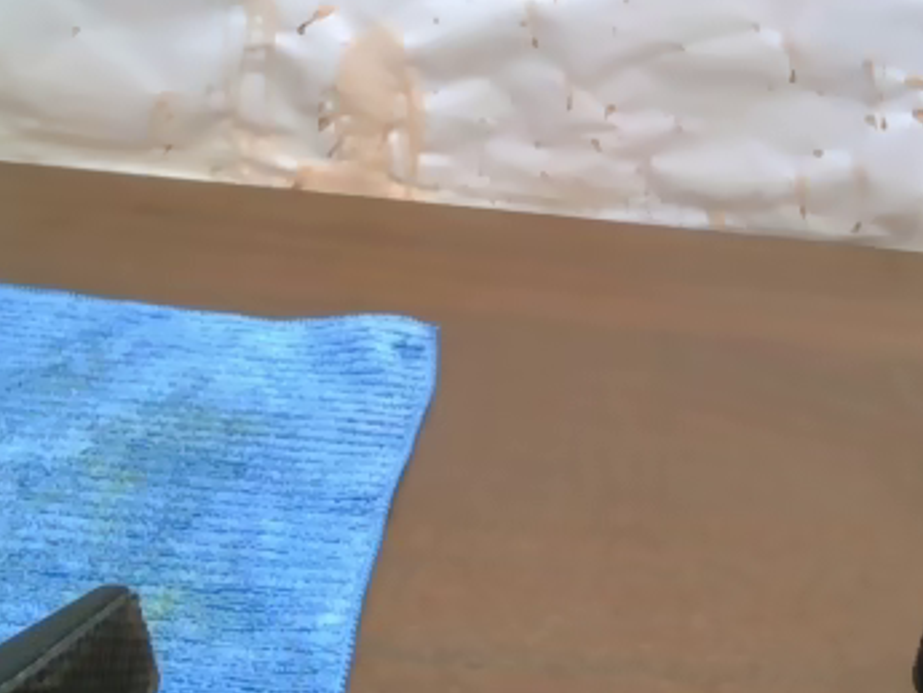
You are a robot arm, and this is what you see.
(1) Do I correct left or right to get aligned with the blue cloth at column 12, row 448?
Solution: Left.
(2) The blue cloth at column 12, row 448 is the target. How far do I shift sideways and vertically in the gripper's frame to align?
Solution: Left: 224 millimetres, then down: 134 millimetres.
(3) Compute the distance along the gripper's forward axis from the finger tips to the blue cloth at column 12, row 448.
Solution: 212 millimetres.
